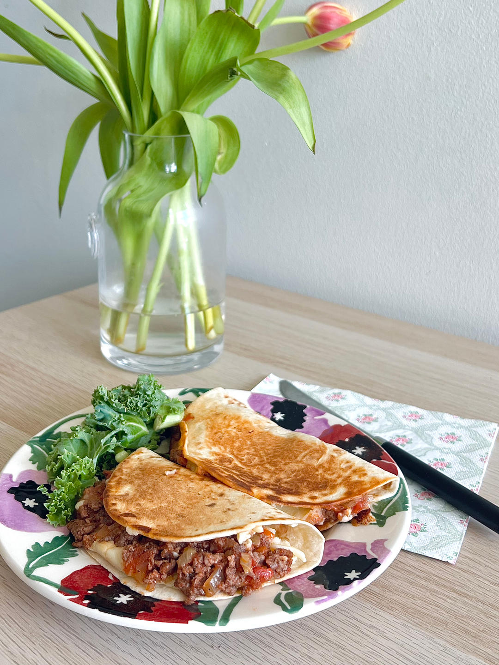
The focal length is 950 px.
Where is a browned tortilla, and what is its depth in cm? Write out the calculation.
Pixel: (275, 457)
Opposite edges: (185, 421), (388, 495)
Size in the image = √((388 − 185)² + (495 − 421)²) = 216 px
True size ≈ 15.5 cm
Distance = focal length × true size ÷ size in the image = 950 × 15.5 ÷ 216 = 68.2 cm
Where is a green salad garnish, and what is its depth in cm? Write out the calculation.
Pixel: (106, 439)
Opposite edges: (45, 503), (161, 389)
Size in the image = √((161 − 45)² + (503 − 389)²) = 163 px
True size ≈ 12.0 cm
Distance = focal length × true size ÷ size in the image = 950 × 12.0 ÷ 163 = 69.9 cm
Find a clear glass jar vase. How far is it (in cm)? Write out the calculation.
Pixel: (159, 261)
Opposite edges: (155, 137), (165, 373)
Size in the image = √((165 − 155)² + (373 − 137)²) = 236 px
True size ≈ 21.2 cm
Distance = focal length × true size ÷ size in the image = 950 × 21.2 ÷ 236 = 85.3 cm
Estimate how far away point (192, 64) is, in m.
0.764
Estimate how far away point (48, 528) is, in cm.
61.7
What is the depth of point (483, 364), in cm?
92.0
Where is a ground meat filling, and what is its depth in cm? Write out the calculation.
Pixel: (184, 557)
Opposite edges: (68, 527), (281, 577)
Size in the image = √((281 − 68)² + (577 − 527)²) = 219 px
True size ≈ 13.5 cm
Distance = focal length × true size ÷ size in the image = 950 × 13.5 ÷ 219 = 58.6 cm
